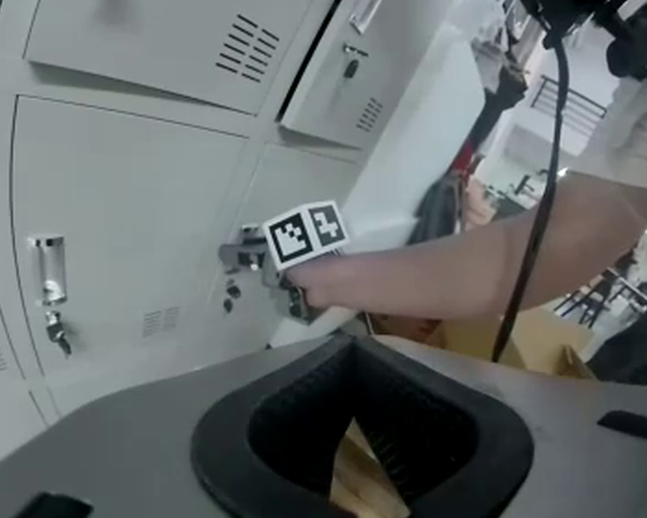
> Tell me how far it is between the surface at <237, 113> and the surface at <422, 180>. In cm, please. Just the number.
68.3
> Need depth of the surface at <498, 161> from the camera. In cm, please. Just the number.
475.2
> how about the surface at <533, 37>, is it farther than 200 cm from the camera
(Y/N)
Y.
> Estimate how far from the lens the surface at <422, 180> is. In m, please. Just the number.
0.833
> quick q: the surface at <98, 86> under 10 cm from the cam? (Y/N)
N.
